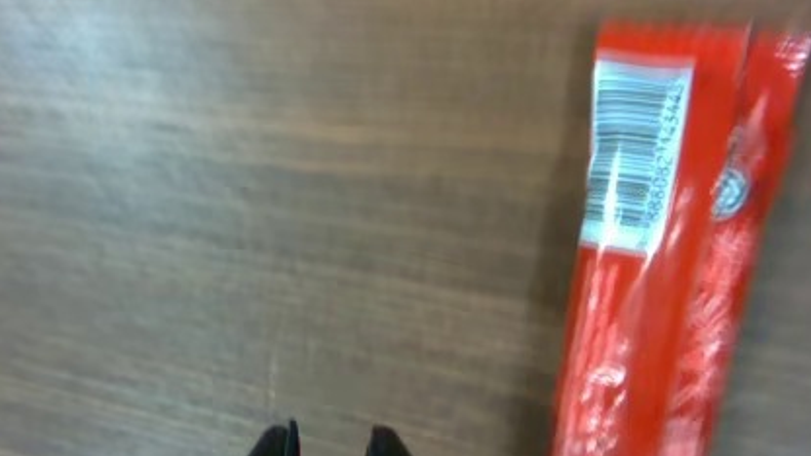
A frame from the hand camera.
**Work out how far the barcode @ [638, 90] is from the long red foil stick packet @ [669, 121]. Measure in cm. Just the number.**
0.7

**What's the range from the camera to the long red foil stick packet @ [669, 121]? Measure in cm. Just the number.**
10.2

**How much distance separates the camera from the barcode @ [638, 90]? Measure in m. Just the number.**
0.104

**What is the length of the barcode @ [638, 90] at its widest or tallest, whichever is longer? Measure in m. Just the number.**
0.031

